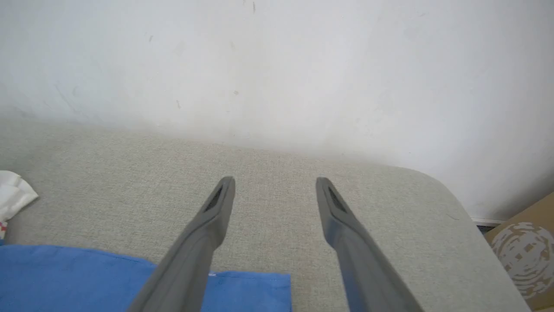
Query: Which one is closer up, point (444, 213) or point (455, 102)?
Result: Point (444, 213)
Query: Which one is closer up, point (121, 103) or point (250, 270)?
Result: Point (250, 270)
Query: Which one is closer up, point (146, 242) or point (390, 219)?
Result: Point (146, 242)
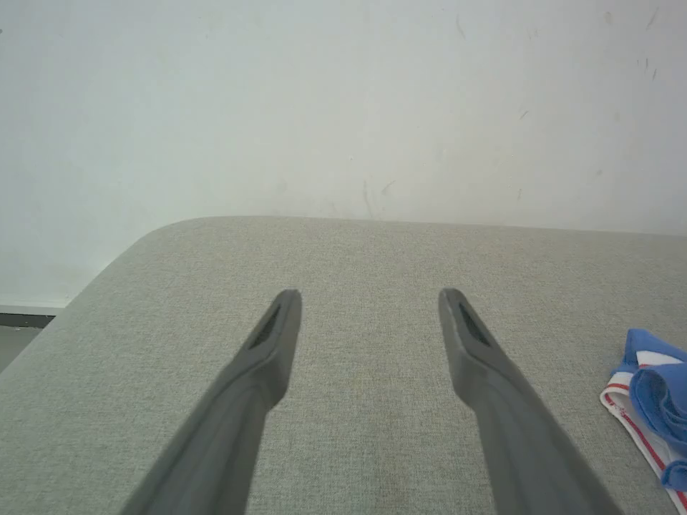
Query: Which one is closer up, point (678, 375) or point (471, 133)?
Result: Point (678, 375)
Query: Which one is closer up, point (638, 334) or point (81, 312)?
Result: Point (638, 334)
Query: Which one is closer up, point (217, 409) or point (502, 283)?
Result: Point (217, 409)
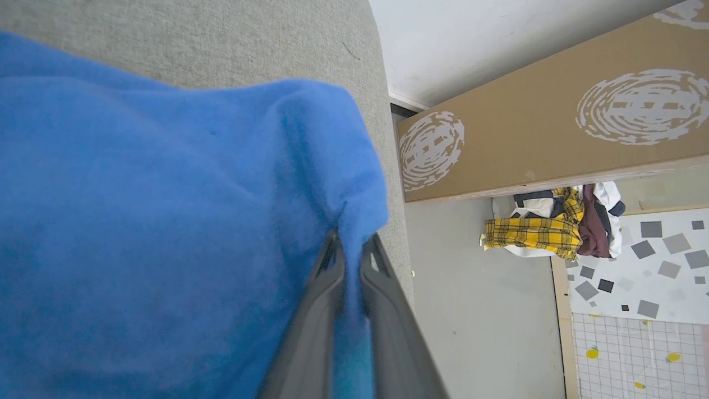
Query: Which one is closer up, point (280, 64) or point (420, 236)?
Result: Point (280, 64)
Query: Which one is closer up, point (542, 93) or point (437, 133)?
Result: Point (542, 93)
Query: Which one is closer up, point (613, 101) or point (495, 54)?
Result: Point (613, 101)
